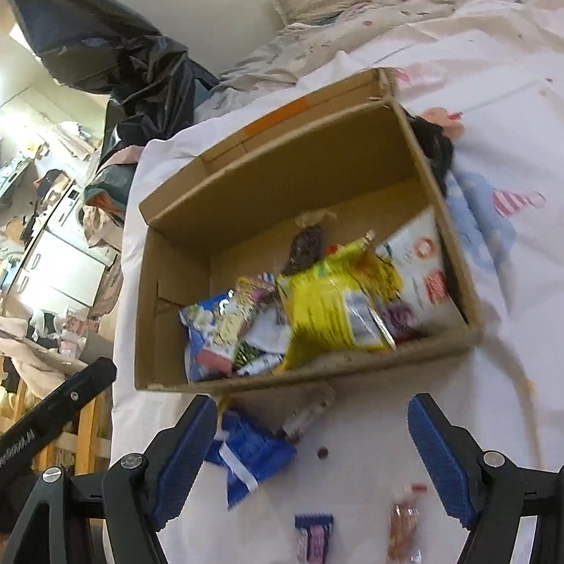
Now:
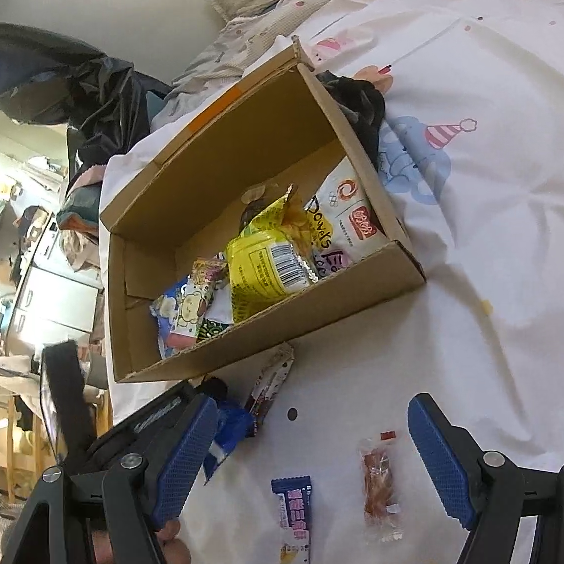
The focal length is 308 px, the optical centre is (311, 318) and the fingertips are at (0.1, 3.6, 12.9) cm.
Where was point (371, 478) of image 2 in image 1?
[397, 526]
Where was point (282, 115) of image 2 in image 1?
[358, 145]
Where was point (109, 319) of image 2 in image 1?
[134, 318]
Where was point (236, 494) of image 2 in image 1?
[253, 522]
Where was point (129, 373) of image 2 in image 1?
[152, 383]
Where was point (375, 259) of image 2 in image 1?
[451, 336]
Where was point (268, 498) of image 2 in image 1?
[288, 530]
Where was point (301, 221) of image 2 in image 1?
[370, 268]
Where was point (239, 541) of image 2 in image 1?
out of view
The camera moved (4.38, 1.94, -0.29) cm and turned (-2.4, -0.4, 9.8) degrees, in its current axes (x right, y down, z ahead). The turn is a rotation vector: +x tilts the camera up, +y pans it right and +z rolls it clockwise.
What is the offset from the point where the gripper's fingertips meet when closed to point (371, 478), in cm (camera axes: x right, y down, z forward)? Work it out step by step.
In image 1: (397, 526)
Lens distortion: too large to triangulate
Estimated depth ≈ 17.8 cm
Right of the camera ≈ 3.9 cm
Down from the camera ≈ 10.4 cm
From the fingertips = (right, down, depth) - fingertips = (3.9, 10.4, 17.8) - (0.1, 3.6, 12.9) = (3.8, 6.8, 4.9) cm
Would the fingertips close on that exact spot? no
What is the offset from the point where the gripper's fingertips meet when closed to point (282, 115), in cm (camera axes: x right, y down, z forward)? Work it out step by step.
In image 1: (358, 145)
Lens distortion: too large to triangulate
Estimated depth ≈ 22.8 cm
Right of the camera ≈ -2.6 cm
Down from the camera ≈ -18.0 cm
From the fingertips = (right, down, depth) - fingertips = (-2.6, -18.0, 22.8) - (0.1, 3.6, 12.9) = (-2.7, -21.6, 9.9) cm
Would the fingertips close on that exact spot? no
